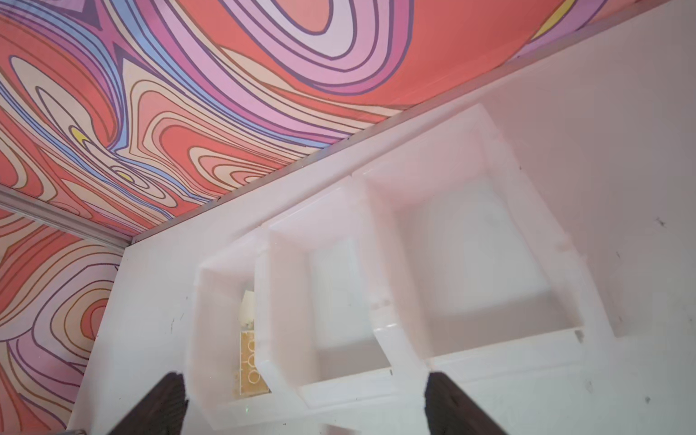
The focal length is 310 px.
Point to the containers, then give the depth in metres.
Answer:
(377, 245), 0.258 metres

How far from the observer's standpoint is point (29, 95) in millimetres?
389

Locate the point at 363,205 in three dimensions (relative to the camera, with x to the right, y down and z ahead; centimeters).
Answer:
(1.2, -1.0, 28.2)

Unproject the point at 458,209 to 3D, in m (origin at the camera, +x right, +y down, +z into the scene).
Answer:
(0.105, -0.007, 0.321)

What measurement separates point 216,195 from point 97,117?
0.776ft

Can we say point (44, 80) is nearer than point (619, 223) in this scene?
No

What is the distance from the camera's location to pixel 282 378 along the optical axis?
271 millimetres

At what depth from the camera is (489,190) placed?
0.31m

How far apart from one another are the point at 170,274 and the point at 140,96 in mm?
316

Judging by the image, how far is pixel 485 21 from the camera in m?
0.35

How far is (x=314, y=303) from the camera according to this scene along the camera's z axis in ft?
1.17

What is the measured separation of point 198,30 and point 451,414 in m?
0.41

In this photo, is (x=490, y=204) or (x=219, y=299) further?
(x=219, y=299)

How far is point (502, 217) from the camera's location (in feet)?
0.98

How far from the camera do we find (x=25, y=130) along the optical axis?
0.44 metres

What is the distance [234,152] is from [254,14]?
223mm

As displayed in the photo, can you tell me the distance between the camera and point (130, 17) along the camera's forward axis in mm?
317

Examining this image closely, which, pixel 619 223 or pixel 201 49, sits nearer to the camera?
pixel 619 223
